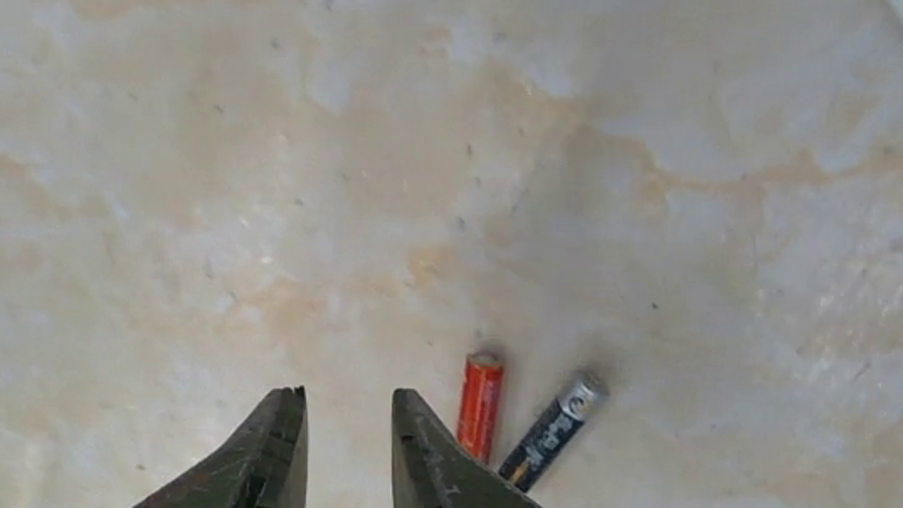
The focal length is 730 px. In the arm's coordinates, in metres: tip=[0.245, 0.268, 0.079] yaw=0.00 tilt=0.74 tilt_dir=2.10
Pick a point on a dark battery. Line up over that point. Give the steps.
Dark battery: pixel (579, 401)
Where the gripper would land: (438, 326)
Gap right in the image ≈ 0.040 m
Gap up in the image ≈ -0.013 m
Image right, in the arm's axes = (cos(yaw), sin(yaw)) = (cos(0.00), sin(0.00)) = (1.000, 0.000)
Image up, in the arm's axes = (-sin(yaw), cos(yaw)) = (0.000, 1.000)
Move = gap right × image right + gap up × image up = 0.040 × (1.000, 0.000) + (-0.013) × (0.000, 1.000) = (0.040, -0.013) m
New position = tip + move = (0.245, 0.268) + (0.040, -0.013) = (0.285, 0.255) m
Distance to move = √(0.040² + (-0.013)²) = 0.042 m
Lined up already (within 0.02 m)? 0.042 ≥ 0.02, so no
